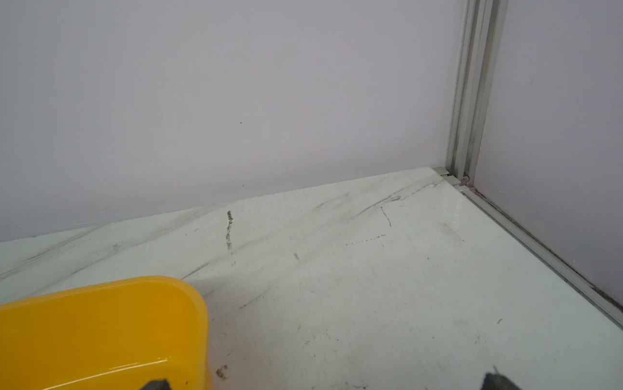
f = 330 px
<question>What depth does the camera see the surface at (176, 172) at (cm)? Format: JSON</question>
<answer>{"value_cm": 41.0}</answer>
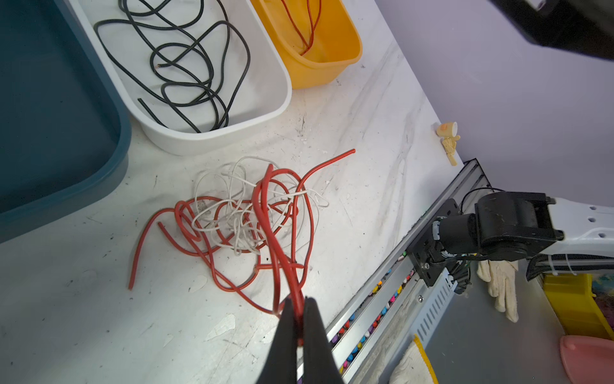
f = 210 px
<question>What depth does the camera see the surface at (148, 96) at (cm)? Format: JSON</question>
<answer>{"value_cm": 23.1}</answer>
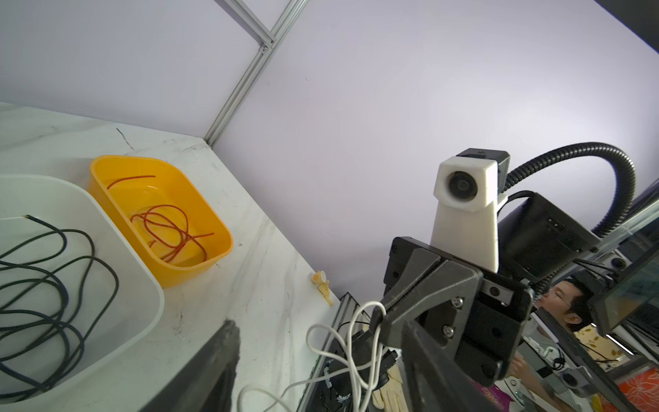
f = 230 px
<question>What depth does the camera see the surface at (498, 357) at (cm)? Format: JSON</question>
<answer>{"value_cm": 15.8}</answer>
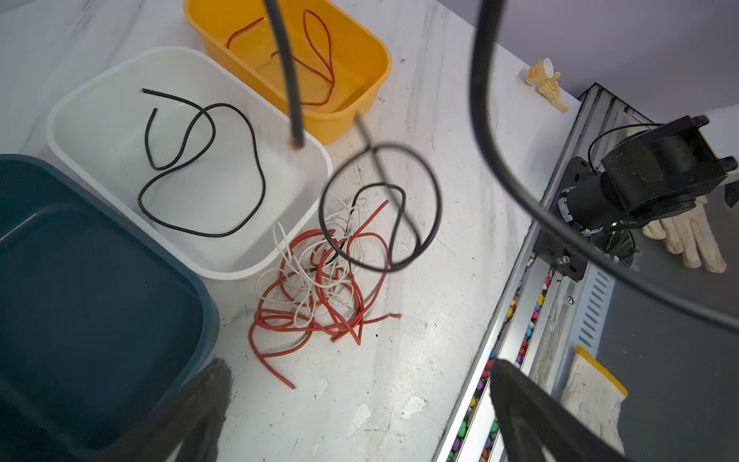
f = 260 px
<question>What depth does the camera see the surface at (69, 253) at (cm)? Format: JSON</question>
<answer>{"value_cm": 25.1}</answer>
